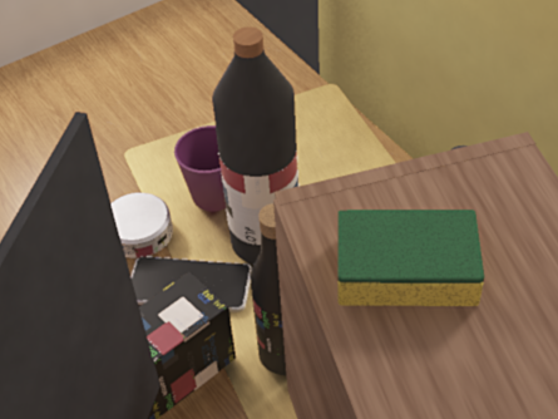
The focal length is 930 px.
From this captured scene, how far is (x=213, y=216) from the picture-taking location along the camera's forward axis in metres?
1.19

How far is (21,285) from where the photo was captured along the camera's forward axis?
1.826ft

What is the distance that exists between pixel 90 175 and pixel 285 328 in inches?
13.22

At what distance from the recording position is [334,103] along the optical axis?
1.32m

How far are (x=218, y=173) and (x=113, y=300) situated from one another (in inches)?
17.29

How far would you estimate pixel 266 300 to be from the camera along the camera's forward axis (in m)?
0.93

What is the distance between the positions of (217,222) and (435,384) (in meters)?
0.57

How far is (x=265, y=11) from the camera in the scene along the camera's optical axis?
2.86 metres

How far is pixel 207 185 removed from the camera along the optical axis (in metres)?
1.15

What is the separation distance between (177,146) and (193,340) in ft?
0.97

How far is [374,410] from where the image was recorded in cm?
64.6

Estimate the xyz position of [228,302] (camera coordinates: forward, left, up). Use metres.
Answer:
(1.084, 0.059, -0.109)

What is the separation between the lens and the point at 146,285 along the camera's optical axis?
110.8cm

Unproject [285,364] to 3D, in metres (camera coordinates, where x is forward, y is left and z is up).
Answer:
(1.008, -0.007, -0.168)

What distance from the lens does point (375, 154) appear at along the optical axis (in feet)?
4.10

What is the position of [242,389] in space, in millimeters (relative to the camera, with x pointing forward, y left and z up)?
(1014, 40, -197)
